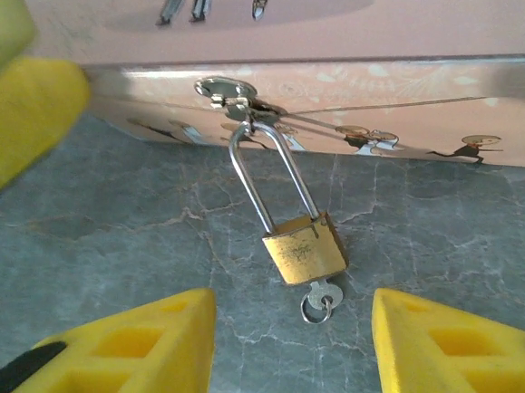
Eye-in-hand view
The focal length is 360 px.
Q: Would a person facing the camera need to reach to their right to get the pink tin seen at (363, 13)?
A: no
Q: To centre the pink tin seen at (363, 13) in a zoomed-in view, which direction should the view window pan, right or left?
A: right
